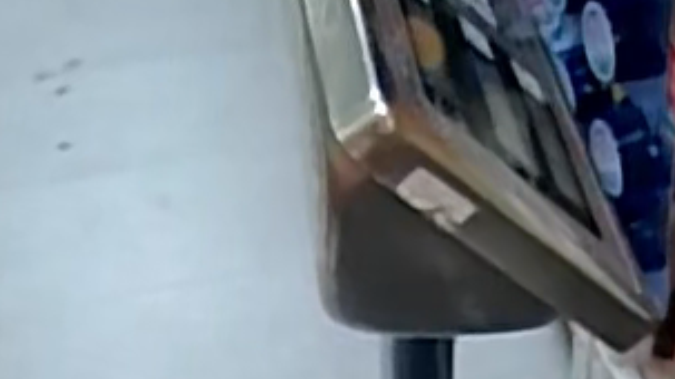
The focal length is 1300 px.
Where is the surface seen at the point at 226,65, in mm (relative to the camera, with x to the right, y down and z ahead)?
(-142, -158, 1673)

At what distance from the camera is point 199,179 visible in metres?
1.552

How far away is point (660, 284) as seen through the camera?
0.875m

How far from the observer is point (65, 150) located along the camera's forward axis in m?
1.545

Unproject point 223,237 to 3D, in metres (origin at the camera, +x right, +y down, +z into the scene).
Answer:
(-0.128, 0.054, 1.493)

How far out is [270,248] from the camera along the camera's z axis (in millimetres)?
1449

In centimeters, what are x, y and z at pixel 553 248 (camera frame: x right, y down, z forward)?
(7.0, 1.9, 41.7)

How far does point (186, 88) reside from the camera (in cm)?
165.0

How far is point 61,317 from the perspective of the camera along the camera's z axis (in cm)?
141.9

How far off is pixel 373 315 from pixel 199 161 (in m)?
1.124

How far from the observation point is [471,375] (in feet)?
4.114

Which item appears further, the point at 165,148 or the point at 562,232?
the point at 165,148

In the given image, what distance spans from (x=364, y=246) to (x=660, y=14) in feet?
1.280

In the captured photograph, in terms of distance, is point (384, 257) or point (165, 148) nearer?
point (384, 257)

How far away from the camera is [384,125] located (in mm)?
377

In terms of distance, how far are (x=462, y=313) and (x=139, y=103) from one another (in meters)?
1.207

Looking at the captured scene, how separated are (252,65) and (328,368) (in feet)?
1.615

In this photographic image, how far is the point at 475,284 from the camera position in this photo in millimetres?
450

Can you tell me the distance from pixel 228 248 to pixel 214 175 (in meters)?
0.121

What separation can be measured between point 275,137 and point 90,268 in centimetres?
27.5
